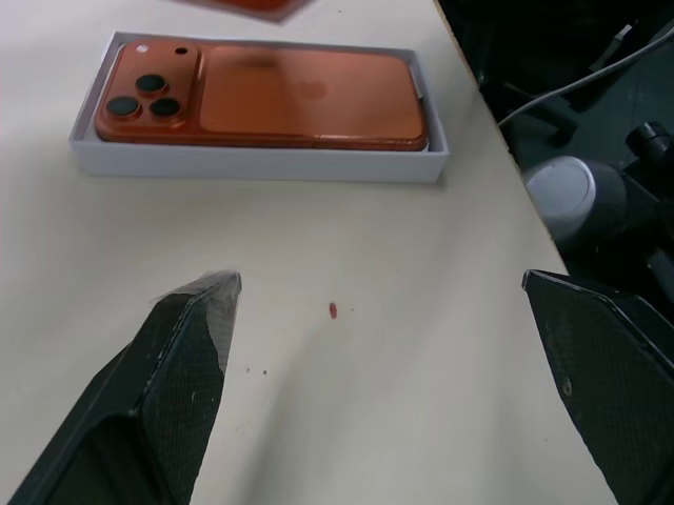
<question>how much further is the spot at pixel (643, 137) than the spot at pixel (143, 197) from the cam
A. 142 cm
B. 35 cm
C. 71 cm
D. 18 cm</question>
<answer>D</answer>
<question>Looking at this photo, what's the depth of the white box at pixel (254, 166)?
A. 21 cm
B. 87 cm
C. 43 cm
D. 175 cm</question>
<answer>A</answer>
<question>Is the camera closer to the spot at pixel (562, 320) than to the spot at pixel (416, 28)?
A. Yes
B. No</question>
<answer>A</answer>
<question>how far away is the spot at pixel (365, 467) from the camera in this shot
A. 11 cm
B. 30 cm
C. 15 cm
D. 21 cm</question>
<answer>C</answer>
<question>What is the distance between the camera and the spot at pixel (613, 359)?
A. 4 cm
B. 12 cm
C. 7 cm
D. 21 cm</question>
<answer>C</answer>
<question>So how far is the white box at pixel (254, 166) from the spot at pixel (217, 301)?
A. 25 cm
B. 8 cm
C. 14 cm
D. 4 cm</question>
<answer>C</answer>
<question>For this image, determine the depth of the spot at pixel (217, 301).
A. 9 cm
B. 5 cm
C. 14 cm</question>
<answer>A</answer>
